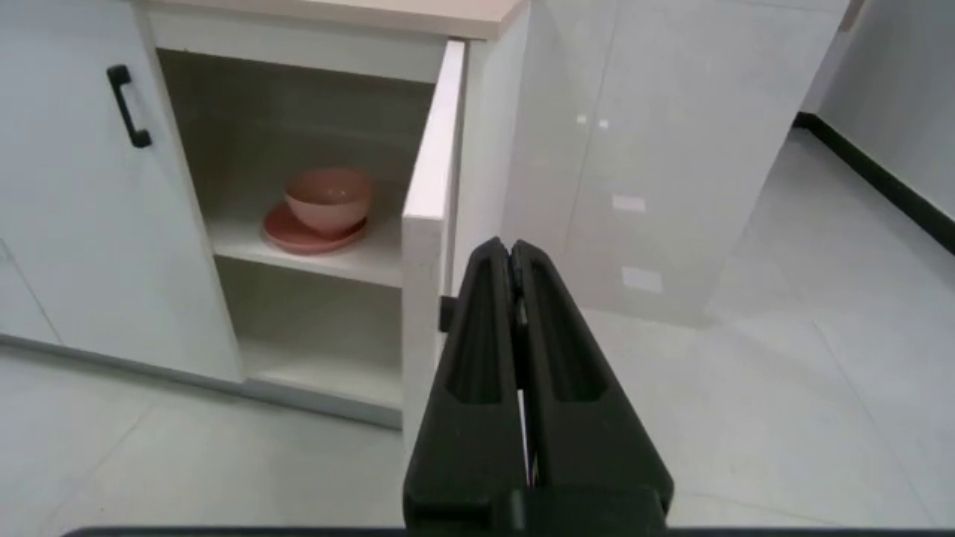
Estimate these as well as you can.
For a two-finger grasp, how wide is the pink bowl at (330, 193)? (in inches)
Something like 5.0 inches.
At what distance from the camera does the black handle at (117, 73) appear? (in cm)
It's 59.3 centimeters away.
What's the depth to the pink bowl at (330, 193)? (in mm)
The camera is 861 millimeters from the pink bowl at (330, 193).
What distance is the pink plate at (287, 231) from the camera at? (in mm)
It's 802 millimeters away.
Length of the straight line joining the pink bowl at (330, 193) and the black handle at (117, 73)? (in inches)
I get 13.5 inches.
